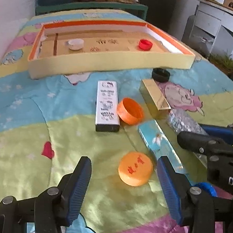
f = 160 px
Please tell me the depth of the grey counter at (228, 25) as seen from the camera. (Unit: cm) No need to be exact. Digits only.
92

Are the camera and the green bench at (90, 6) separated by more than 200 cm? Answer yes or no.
no

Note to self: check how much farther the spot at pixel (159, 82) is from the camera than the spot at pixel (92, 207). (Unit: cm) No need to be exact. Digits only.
13

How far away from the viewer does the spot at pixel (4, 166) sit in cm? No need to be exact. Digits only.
12

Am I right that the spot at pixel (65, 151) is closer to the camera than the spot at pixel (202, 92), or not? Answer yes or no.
yes

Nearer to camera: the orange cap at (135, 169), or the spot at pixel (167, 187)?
spot at pixel (167, 187)

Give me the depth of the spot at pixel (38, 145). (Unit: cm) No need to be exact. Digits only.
14

